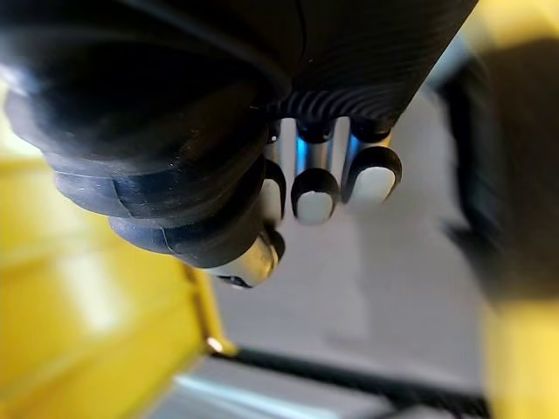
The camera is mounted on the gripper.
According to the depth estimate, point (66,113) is 0.04 m from the camera.
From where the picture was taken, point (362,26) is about 0.06 m away.
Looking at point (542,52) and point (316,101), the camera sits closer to point (316,101).
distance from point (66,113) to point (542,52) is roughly 0.17 m
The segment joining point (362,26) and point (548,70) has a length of 0.11 m.
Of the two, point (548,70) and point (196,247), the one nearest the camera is point (196,247).
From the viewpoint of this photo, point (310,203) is 0.13 m away.
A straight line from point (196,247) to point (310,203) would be 0.07 m long.
